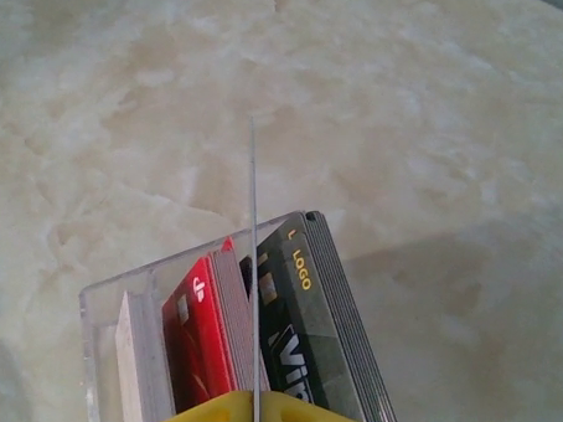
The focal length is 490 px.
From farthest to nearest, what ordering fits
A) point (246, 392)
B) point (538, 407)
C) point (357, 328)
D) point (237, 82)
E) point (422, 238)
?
point (237, 82)
point (422, 238)
point (538, 407)
point (357, 328)
point (246, 392)

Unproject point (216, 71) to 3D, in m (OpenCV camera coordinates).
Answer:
(-0.043, -0.091, 0.321)

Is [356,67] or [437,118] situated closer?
[437,118]

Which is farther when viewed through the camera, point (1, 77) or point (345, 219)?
point (1, 77)

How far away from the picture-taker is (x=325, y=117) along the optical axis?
11.66 inches

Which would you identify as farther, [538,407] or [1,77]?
[1,77]

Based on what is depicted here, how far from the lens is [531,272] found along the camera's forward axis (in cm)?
24.0

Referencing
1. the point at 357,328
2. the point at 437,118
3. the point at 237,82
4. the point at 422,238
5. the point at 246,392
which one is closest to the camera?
the point at 246,392

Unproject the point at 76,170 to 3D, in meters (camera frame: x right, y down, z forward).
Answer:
(-0.124, -0.024, 0.287)

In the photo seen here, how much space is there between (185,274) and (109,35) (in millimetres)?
228

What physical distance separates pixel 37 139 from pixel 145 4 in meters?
0.134

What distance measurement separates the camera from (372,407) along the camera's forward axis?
0.144 meters

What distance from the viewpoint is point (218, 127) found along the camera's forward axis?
0.297 meters

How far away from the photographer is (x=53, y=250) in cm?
26.1

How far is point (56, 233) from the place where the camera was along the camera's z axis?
0.872 feet

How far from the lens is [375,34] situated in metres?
0.329

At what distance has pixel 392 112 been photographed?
0.966ft

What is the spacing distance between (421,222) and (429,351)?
0.220 ft

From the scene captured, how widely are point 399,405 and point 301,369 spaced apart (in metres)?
0.072

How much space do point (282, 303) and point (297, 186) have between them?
0.347 ft

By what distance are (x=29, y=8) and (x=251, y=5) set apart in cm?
17.4

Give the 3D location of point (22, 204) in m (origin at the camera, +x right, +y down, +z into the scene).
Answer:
(-0.152, -0.004, 0.277)

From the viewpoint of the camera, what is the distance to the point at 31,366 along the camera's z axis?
228 mm
